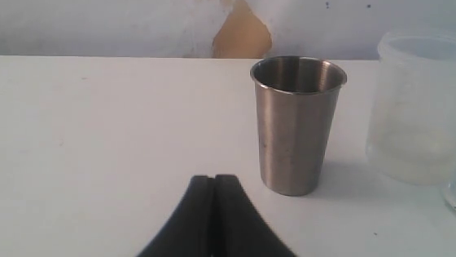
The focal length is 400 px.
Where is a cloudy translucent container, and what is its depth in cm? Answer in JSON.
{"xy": [424, 109], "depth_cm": 37.3}
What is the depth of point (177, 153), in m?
0.465
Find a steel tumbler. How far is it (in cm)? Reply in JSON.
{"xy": [297, 125], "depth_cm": 35.0}
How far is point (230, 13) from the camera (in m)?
0.717
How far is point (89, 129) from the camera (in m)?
0.512
